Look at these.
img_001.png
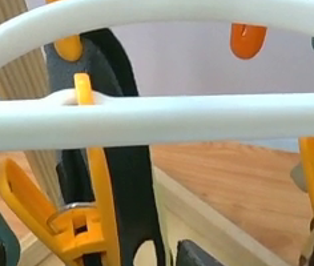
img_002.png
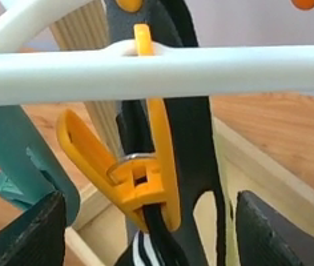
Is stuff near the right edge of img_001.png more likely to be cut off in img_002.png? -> yes
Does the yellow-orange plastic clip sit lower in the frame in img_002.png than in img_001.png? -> no
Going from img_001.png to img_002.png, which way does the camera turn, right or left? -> left
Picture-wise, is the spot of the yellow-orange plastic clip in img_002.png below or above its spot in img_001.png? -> above
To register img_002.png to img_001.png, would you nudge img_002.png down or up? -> down
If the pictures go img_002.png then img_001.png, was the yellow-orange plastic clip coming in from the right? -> yes
